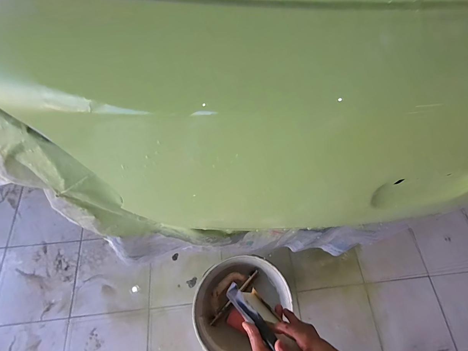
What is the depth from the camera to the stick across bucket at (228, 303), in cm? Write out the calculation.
Opposite edges: (258, 270), (210, 325)
Real size across the line of sight ≈ 24.3 cm
Size in pixels = √((258 - 210)² + (325 - 270)²) = 73 px
Focal length ≈ 270 px
Depth = focal length · real size / size in pixels = 270 · 24.3 / 73 = 89.9 cm
